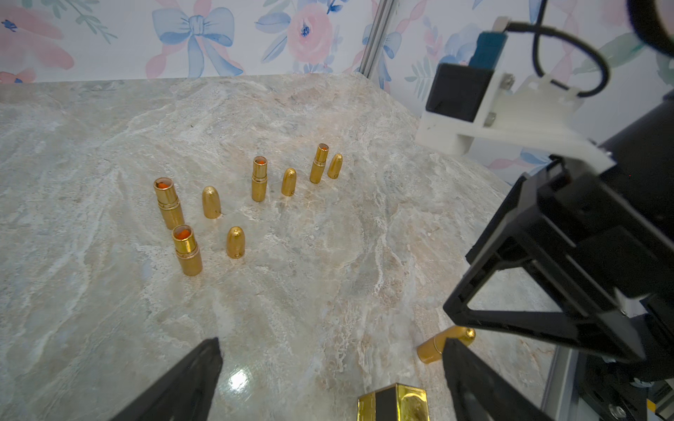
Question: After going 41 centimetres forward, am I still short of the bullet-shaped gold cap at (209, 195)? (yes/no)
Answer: no

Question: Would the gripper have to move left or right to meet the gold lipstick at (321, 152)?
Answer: left

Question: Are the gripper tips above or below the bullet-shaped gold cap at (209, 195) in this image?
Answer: below

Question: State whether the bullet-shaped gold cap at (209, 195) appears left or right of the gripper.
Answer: left

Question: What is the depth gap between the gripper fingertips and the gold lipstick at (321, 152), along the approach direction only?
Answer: 28.3 centimetres

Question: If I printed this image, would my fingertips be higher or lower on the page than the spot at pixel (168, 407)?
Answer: higher

